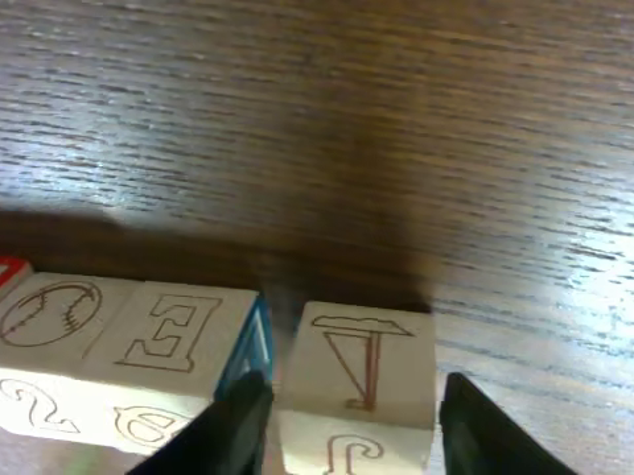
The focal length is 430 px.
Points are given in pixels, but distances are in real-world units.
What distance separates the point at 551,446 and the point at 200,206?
123 millimetres

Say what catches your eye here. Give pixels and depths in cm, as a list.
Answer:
- table (461, 132): 7.4 cm
- sailboat-faced block (358, 376): 8.6 cm

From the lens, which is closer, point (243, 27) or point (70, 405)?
point (243, 27)

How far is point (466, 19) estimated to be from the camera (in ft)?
0.207

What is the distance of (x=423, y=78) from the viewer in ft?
0.228

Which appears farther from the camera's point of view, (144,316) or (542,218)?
(144,316)

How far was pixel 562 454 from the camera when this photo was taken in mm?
126

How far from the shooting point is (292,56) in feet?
0.236

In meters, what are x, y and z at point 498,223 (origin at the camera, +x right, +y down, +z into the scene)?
(0.036, -0.003, 0.083)

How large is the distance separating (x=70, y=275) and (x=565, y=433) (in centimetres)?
14.3

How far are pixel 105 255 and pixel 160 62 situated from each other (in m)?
0.054

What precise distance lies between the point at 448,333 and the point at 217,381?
5.5cm

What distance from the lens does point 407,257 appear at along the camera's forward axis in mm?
92

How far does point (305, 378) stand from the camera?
0.086 meters

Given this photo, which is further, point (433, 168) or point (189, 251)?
point (189, 251)

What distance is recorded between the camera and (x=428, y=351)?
0.090 m

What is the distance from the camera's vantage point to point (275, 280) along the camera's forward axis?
4.10 inches

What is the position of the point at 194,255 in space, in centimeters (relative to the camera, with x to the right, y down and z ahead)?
(-2.9, 0.4, 10.5)
